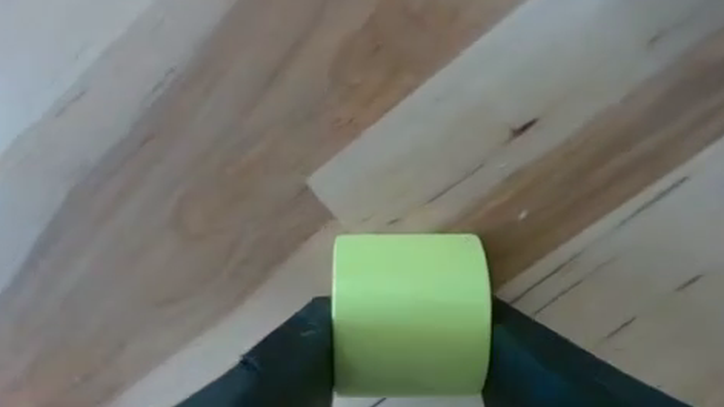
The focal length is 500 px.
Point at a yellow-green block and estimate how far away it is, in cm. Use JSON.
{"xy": [411, 312], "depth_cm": 8.8}
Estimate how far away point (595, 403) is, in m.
0.06
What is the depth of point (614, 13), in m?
0.08
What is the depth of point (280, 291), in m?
0.10
